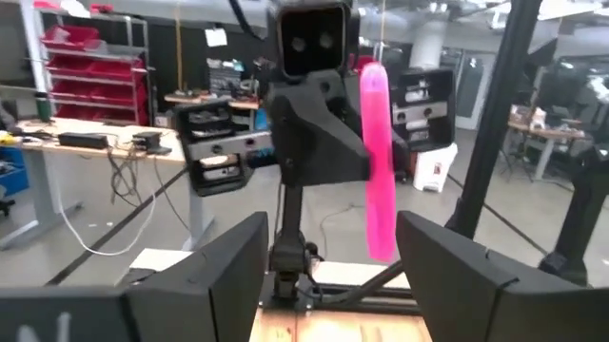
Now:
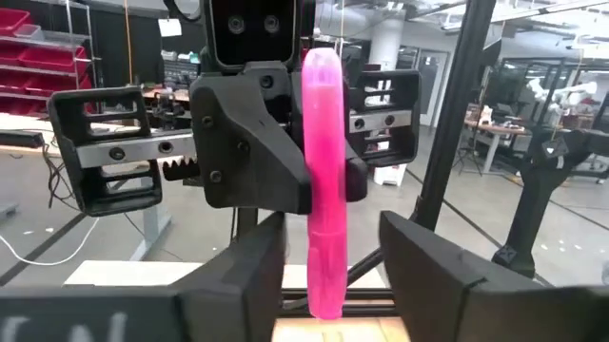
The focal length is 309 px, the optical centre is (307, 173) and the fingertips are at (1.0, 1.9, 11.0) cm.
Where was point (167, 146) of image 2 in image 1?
[251, 142]
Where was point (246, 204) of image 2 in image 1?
[315, 183]
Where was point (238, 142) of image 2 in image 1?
[307, 136]
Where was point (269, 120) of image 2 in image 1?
[331, 117]
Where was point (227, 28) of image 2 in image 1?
[292, 46]
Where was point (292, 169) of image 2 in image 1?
[355, 149]
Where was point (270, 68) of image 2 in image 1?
[327, 77]
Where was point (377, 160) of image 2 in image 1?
[418, 147]
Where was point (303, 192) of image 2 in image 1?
[364, 164]
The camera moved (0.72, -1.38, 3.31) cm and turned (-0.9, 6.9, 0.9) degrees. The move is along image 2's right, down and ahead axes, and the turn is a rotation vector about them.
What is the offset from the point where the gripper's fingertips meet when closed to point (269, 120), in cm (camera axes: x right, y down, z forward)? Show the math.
Match in image 1: (331, 117)
Lens distortion: small
Without the rotation = (331, 117) rotated by (0.9, -6.9, -0.9) degrees = (293, 112)
Parallax in x = 293 - 269 = 24 px
Pixels from centre = 293 - 307 = -14 px
Depth = (focal length * move right - pixels from centre * move ahead) / parallax = (309 * 0.72 - (-14) * 3.31) / 24 = (222.48 - (-46.34)) / 24 = 268.82 / 24 = 11.2 cm
Right of the camera = (x - centre x) * depth / focal length = (269 - 307) * 11.2 / 309 = -1.4 cm
Down from the camera = (y - centre y) * depth / focal length = (120 - 173) * 11.2 / 309 = -1.9 cm
From the fingertips = (right, down, depth) - fingertips = (-1.4, -1.9, 11.2) - (1.0, 1.9, 11.0) = (-2.4, -3.8, 0.2) cm
Between the fingers? no
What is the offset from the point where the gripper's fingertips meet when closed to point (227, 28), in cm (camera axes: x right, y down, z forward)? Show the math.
Match in image 1: (292, 46)
Lens distortion: small
Without the rotation = (292, 46) rotated by (0.9, -6.9, -0.9) degrees = (252, 39)
Parallax in x = 252 - 227 = 25 px
Pixels from centre = 252 - 307 = -55 px
Depth = (focal length * move right - pixels from centre * move ahead) / parallax = (309 * 0.72 - (-55) * 3.31) / 25 = (222.48 - (-182.05)) / 25 = 404.53 / 25 = 16.2 cm
Right of the camera = (x - centre x) * depth / focal length = (227 - 307) * 16.2 / 309 = -4.2 cm
Down from the camera = (y - centre y) * depth / focal length = (28 - 173) * 16.2 / 309 = -7.6 cm
From the fingertips = (right, down, depth) - fingertips = (-4.2, -7.6, 16.2) - (1.0, 1.9, 11.0) = (-5.2, -9.5, 5.2) cm
Between the fingers? no
